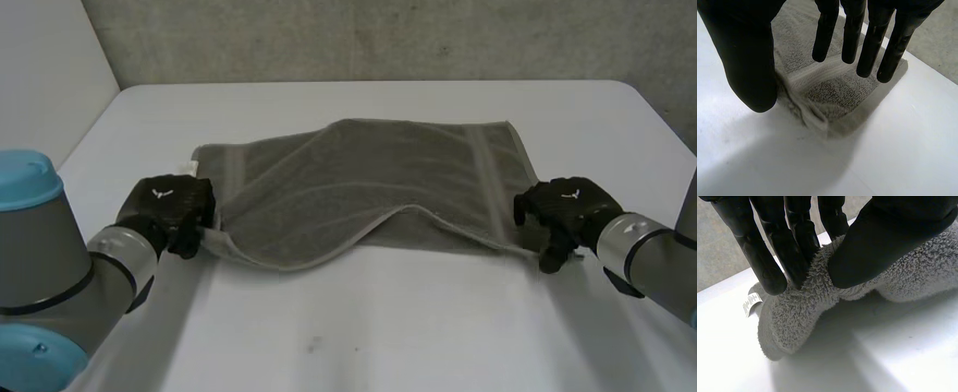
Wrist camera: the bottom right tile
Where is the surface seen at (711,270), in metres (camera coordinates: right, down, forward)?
(-0.381, -0.078, 0.588)

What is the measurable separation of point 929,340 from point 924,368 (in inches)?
1.08

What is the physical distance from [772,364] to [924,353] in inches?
5.83

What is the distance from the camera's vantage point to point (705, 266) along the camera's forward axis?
0.578 meters

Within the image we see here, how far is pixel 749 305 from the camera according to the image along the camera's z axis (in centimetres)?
31.1

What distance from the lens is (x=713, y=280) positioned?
0.601 meters

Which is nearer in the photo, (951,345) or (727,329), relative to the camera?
(951,345)

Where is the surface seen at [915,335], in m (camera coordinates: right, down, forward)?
(0.080, 0.037, 0.167)

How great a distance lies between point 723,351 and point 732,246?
0.446 metres

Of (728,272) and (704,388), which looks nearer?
(704,388)

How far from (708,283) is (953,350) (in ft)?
2.222

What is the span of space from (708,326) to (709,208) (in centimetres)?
39.5

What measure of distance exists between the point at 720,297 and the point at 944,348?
0.459 metres

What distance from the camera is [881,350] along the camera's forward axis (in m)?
0.166

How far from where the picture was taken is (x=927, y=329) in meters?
0.168

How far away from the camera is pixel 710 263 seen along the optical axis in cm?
58.0

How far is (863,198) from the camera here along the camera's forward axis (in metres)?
0.699

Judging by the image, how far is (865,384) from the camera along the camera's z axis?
0.147 metres

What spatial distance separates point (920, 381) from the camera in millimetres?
136

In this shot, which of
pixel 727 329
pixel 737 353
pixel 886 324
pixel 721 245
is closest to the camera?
pixel 886 324

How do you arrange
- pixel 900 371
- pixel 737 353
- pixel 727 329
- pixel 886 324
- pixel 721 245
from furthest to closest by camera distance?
pixel 721 245 → pixel 727 329 → pixel 737 353 → pixel 886 324 → pixel 900 371

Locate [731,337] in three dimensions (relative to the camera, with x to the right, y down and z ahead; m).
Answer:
(-0.142, 0.065, 0.268)
